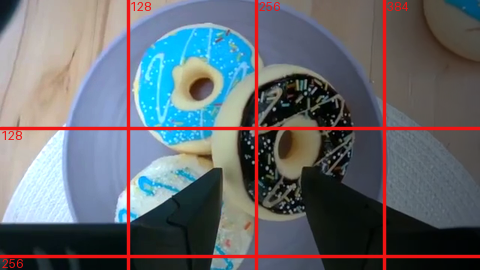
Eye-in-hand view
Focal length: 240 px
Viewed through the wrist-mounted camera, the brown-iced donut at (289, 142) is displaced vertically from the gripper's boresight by 0.4 inches up.
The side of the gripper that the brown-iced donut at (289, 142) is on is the right.
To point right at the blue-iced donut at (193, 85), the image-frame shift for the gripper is up.
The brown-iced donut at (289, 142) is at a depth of 5.0 inches.
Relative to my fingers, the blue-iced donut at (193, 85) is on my left.
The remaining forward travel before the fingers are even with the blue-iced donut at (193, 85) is 2.5 inches.
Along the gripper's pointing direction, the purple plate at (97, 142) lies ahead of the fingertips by 2.1 inches.
